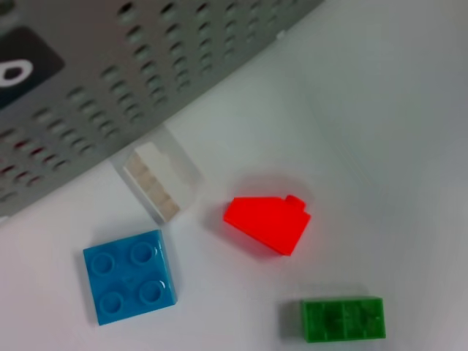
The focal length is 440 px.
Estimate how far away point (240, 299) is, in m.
0.188
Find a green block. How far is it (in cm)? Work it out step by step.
Pixel: (341, 319)
Opposite edges: (303, 321), (383, 318)
Size in pixels = √((383 - 303)² + (321 - 318)²) = 80 px
True size ≈ 3.2 cm
Distance = focal length · true size / size in pixels = 440 · 3.2 / 80 = 17.6 cm
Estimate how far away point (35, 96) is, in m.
0.105
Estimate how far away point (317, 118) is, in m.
0.199
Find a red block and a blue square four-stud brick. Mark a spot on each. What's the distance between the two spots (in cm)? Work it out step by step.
Red block: at (275, 221), depth ≈ 17.9 cm
Blue square four-stud brick: at (129, 273), depth ≈ 17.9 cm
Offset across the image ≈ 6.2 cm
Depth offset = 17.9 - 17.9 = 0.0 cm
Straight-line distance = √(offset across the image² + depth offset²) = √(6.2² + 0.0²) = 6.2 cm
